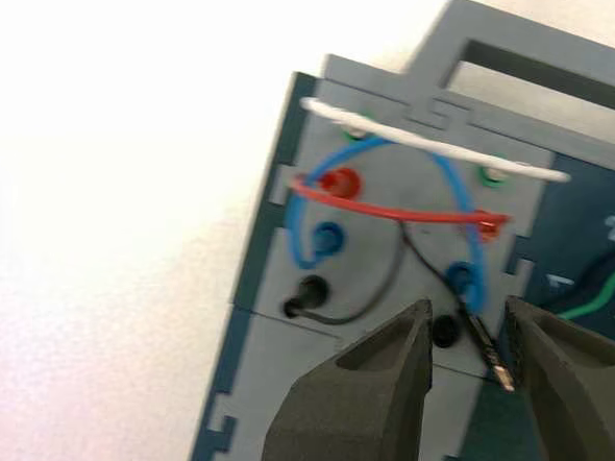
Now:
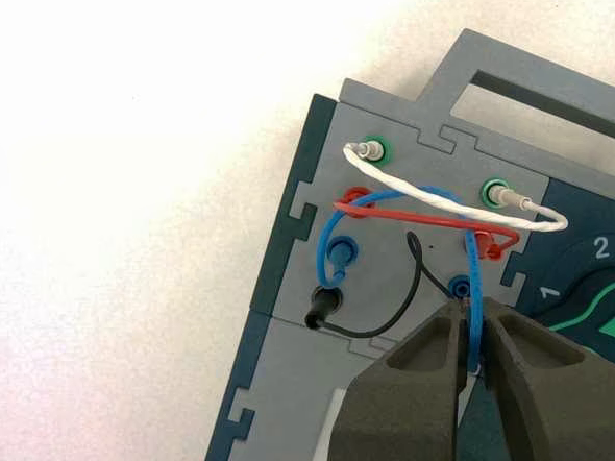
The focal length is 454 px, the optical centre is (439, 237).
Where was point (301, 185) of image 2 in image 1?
[282, 168]
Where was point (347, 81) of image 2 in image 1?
[329, 57]
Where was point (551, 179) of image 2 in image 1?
[556, 154]
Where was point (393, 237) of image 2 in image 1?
[384, 221]
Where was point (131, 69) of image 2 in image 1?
[130, 74]
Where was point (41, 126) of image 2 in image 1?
[42, 134]
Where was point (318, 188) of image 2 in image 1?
[300, 170]
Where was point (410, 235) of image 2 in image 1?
[399, 220]
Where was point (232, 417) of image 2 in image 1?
[213, 426]
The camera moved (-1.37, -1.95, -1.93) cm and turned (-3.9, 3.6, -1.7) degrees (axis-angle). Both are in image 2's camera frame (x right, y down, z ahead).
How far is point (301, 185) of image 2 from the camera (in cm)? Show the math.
In image 1: (282, 168)
Lens distortion: small
With the camera's turn undone = (282, 168) rotated by (3.9, -3.6, 1.7) degrees = (250, 129)
Parallax in y = 129 - 185 = -56 px
Pixels from centre = 129 - 237 = -108 px
Depth = (focal length · move down - pixels from centre · move ahead) / parallax = (454 · (-1.95) - (-108) · (-1.93)) / (-56) = (-885.3 - 208.44) / (-56) = -1093.74 / (-56) = 19.5 cm
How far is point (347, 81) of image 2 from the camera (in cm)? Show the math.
In image 1: (329, 57)
Lens distortion: small
With the camera's turn undone = (329, 57) rotated by (3.9, -3.6, 1.7) degrees = (301, 13)
Parallax in y = 13 - 81 = -68 px
Pixels from centre = 13 - 237 = -224 px
Depth = (focal length · move down - pixels from centre · move ahead) / parallax = (454 · (-1.95) - (-224) · (-1.93)) / (-68) = (-885.3 - 432.32) / (-68) = -1317.62 / (-68) = 19.4 cm
